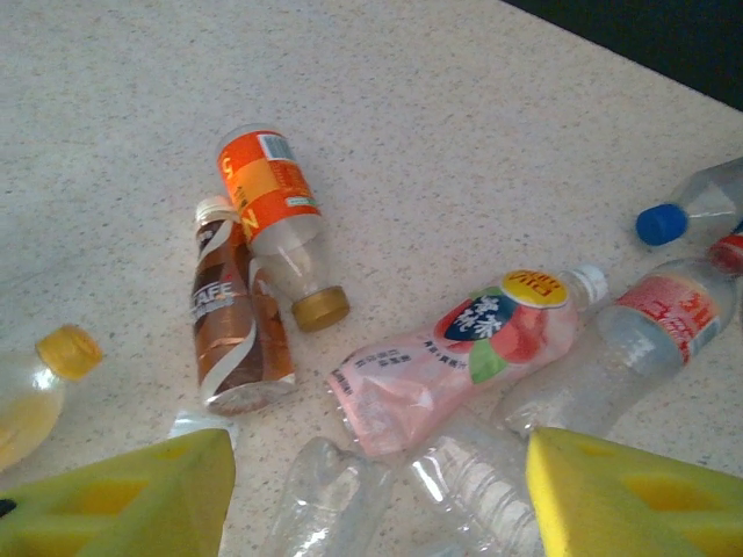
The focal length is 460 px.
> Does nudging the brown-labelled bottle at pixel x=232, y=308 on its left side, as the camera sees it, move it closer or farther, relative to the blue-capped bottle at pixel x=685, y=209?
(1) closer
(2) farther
1
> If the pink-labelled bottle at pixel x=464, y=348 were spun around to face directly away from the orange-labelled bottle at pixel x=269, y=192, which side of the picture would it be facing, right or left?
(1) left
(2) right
2
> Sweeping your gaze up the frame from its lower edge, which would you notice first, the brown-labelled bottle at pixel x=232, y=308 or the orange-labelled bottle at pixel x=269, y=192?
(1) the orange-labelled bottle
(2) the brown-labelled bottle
2
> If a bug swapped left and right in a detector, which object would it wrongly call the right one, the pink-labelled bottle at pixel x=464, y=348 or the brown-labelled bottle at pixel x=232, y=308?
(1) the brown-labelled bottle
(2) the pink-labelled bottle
1
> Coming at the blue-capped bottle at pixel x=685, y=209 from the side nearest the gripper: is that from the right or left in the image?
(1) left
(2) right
1
